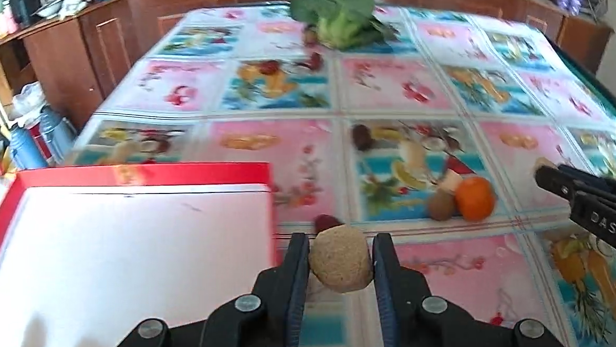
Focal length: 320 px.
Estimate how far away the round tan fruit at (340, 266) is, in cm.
11.6
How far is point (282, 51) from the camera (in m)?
0.45
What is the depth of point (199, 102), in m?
0.35
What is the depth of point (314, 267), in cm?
11.2
